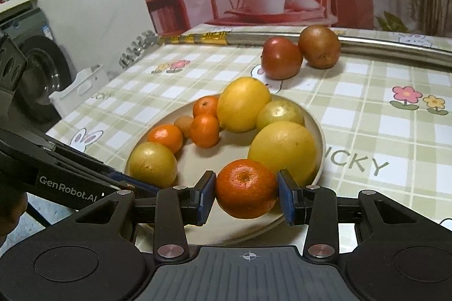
Measured across, the big yellow fruit located at (245, 97) comes to 45 millimeters.
Between the big yellow fruit located at (245, 97) and the orange fruit located at (245, 188), the lens is nearest to the orange fruit.
The photo places the brown round fruit located at (318, 42) at a depth of 340 millimeters.
